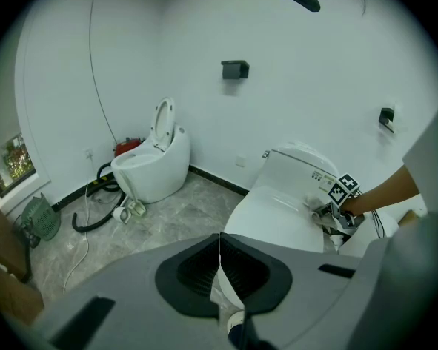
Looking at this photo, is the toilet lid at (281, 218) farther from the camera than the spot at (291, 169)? No
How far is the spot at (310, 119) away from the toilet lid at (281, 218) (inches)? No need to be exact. 26 inches
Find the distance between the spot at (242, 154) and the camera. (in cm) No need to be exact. 95 centimeters
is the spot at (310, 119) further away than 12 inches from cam Yes
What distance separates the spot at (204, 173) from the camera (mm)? 1277 millimeters
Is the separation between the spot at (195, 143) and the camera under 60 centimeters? No
